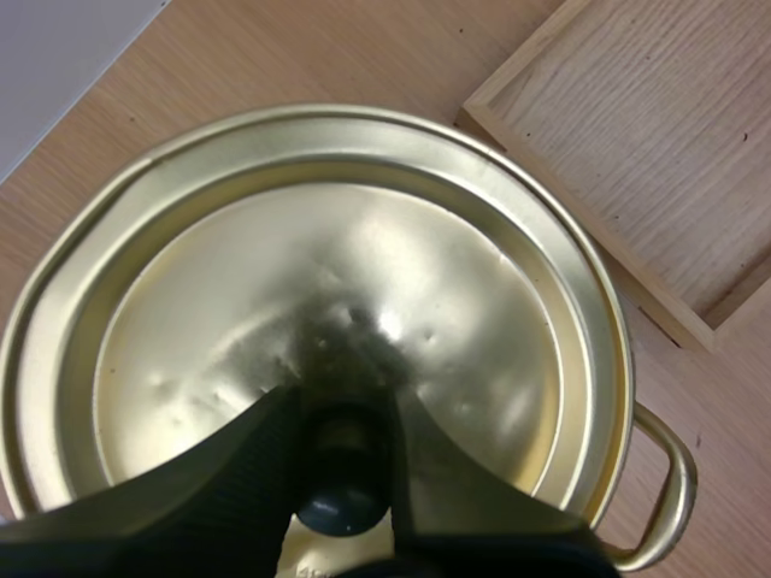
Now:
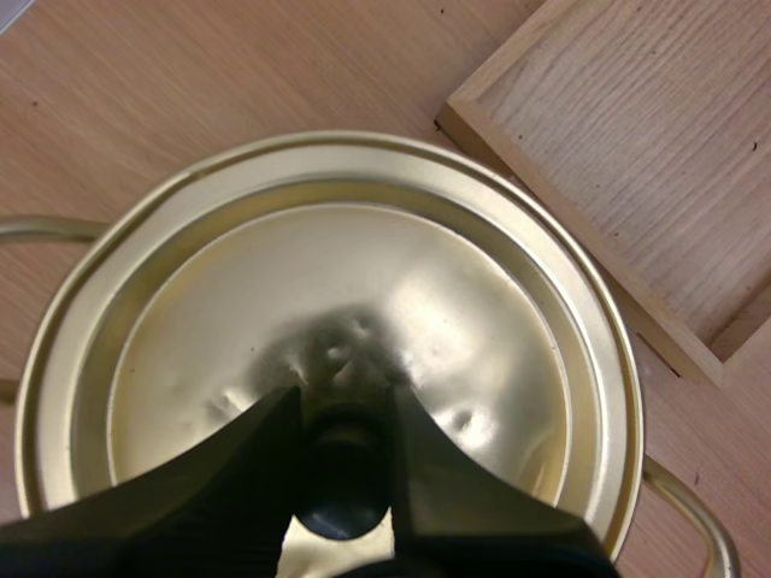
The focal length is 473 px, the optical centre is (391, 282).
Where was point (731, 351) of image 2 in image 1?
[722, 321]
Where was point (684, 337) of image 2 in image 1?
[677, 307]
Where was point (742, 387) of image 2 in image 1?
[741, 357]
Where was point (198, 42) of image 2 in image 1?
[258, 65]
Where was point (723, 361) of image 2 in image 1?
[714, 330]
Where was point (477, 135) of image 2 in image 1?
[489, 133]
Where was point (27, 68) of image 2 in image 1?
[127, 91]
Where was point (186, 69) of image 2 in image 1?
[248, 87]
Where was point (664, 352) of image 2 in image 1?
[663, 323]
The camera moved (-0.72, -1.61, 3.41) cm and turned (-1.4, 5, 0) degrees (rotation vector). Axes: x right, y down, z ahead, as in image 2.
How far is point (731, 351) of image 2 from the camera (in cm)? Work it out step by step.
In image 1: (722, 321)
Lens distortion: small
With the camera's turn undone = (722, 321) rotated by (1.4, -5, 0) degrees = (663, 308)
Shift in x = 663 − 731 = -68 px
Pixels from centre = 663 − 391 = 272 px
Depth = (focal length × move right − pixels from centre × move ahead) / shift = (473 × (-0.72) − 272 × 3.41) / (-68) = (-340.56 − 927.52) / (-68) = -1268.08 / (-68) = 18.6 cm
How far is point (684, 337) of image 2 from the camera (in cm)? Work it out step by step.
In image 1: (677, 307)
Lens distortion: small
With the camera's turn undone = (677, 307) rotated by (1.4, -5, 0) degrees = (623, 295)
Shift in x = 623 − 684 = -61 px
Pixels from centre = 623 − 391 = 232 px
Depth = (focal length × move right − pixels from centre × move ahead) / shift = (473 × (-0.72) − 232 × 3.41) / (-61) = (-340.56 − 791.12) / (-61) = -1131.68 / (-61) = 18.6 cm
